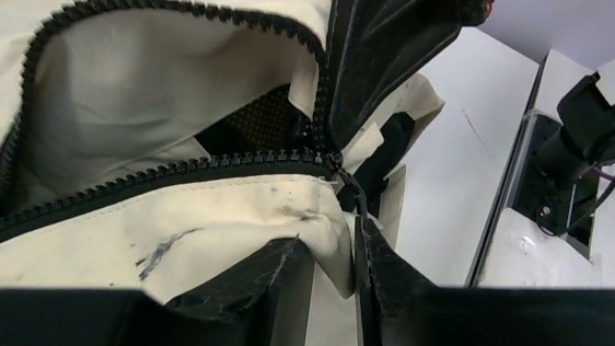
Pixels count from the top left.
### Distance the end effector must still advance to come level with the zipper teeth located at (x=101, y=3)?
2.8 cm

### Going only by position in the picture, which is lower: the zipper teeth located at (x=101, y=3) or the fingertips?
the fingertips

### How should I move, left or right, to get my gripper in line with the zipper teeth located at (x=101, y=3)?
left

